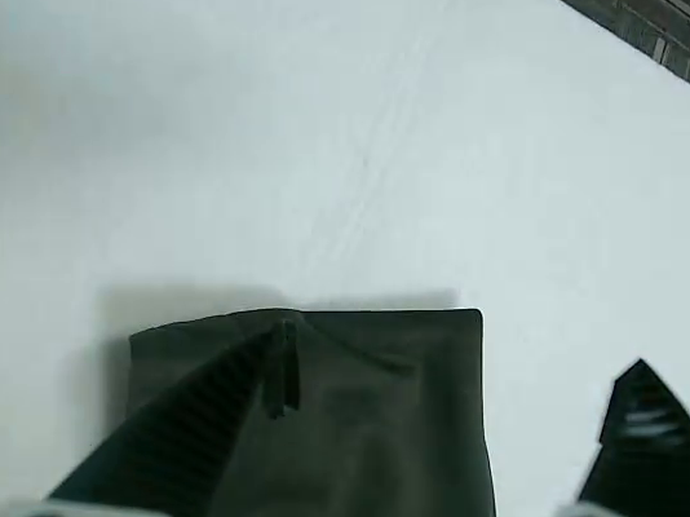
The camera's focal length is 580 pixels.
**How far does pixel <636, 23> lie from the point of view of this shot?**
Approximately 1225 mm.

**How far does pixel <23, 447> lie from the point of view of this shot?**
Approximately 213 mm.

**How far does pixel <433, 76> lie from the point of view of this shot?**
Approximately 276 mm.

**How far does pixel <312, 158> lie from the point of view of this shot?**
Approximately 255 mm.

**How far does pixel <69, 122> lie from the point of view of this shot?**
Approximately 224 mm.

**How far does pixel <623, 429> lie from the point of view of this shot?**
Approximately 97 mm.

